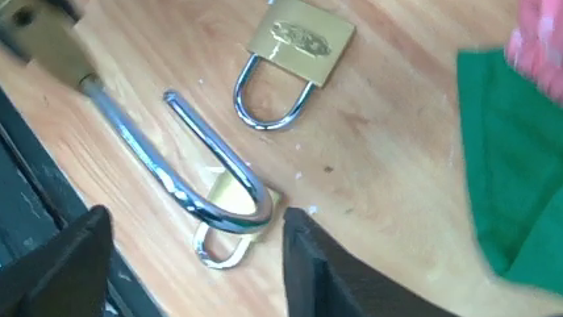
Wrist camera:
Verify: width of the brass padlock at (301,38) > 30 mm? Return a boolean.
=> true
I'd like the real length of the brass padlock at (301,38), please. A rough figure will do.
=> 97 mm
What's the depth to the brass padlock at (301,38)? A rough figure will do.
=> 412 mm
